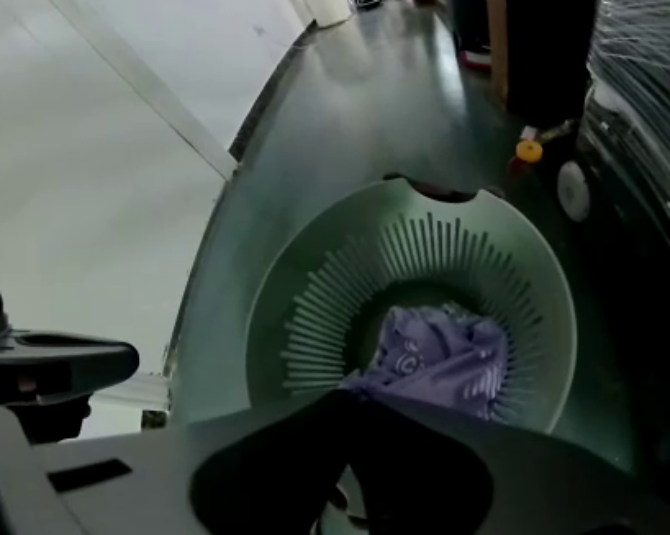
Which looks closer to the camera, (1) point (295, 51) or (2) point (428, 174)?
(2) point (428, 174)

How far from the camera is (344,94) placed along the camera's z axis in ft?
3.510

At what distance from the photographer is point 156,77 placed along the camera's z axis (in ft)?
2.378

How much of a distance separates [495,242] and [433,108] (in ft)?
2.482

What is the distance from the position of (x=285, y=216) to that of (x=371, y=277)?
465mm

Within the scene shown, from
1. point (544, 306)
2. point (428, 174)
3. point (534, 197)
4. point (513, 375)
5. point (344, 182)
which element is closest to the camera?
point (544, 306)

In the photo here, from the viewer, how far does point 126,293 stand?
65.9cm

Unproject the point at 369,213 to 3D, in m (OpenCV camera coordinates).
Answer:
(0.046, -0.073, 0.329)

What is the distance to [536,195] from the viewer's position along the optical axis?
0.480 meters

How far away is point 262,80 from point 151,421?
1930 mm

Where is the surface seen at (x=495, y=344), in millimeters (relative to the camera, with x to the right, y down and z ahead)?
(216, 104, 289)

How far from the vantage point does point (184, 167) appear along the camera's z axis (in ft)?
2.944

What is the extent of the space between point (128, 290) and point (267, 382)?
2.284 feet

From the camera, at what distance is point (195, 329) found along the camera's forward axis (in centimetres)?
77.2

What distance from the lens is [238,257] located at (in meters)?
0.827

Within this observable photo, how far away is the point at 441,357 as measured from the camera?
0.305 m

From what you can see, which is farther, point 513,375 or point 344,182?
point 344,182

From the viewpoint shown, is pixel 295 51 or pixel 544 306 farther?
pixel 295 51

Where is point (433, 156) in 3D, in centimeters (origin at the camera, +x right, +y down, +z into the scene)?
(28.6, -33.0, 66.3)

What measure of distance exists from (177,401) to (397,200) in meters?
0.874

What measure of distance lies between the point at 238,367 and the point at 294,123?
110.0 cm

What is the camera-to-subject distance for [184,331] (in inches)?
31.46

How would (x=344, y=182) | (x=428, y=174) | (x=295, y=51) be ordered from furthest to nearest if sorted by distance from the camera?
(x=295, y=51)
(x=344, y=182)
(x=428, y=174)
